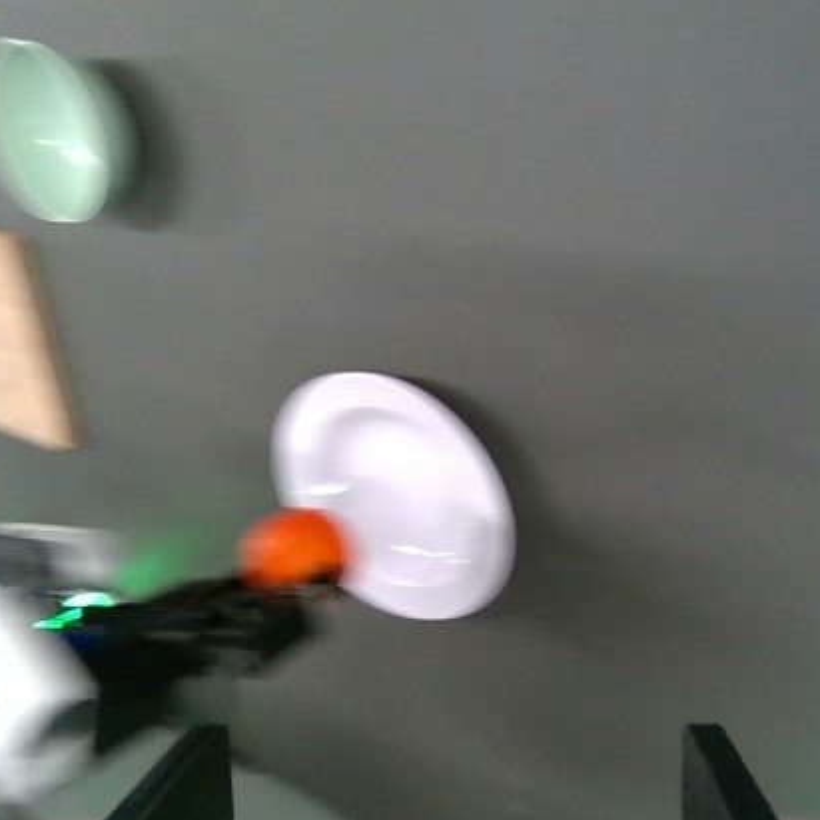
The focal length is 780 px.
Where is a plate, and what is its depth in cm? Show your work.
Position in the image: (415, 507)
Endpoints: (312, 379), (482, 608)
Size in the image = sqrt((482 - 312)^2 + (608 - 379)^2) = 285 px
Real size ≈ 22.7 cm
Distance = focal length * real size / size in the image = 780 * 22.7 / 285 = 62.1 cm
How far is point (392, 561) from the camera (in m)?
0.668
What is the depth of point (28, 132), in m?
0.652
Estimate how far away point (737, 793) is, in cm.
12.1
